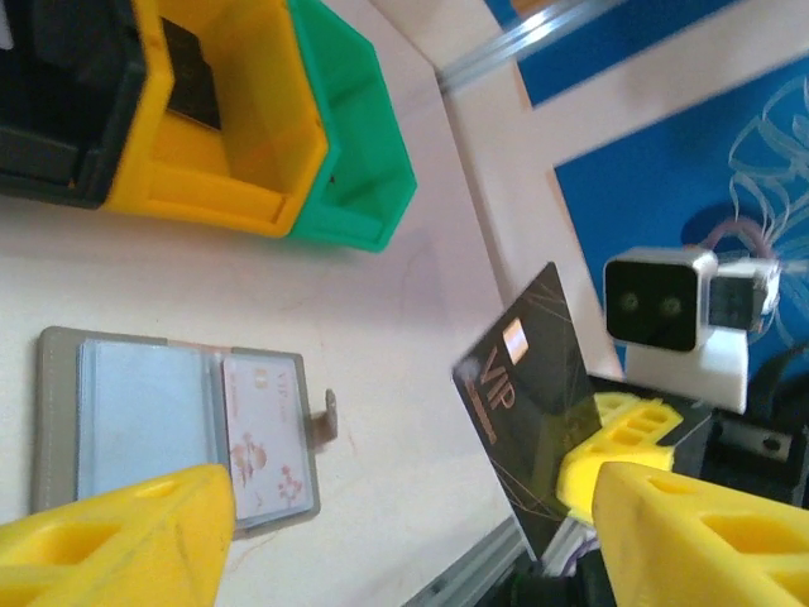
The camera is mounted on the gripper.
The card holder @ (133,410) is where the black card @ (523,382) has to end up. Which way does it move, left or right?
Left
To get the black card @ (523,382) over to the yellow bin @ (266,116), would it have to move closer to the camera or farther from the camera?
Farther
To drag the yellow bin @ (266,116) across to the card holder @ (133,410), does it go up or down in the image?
Down
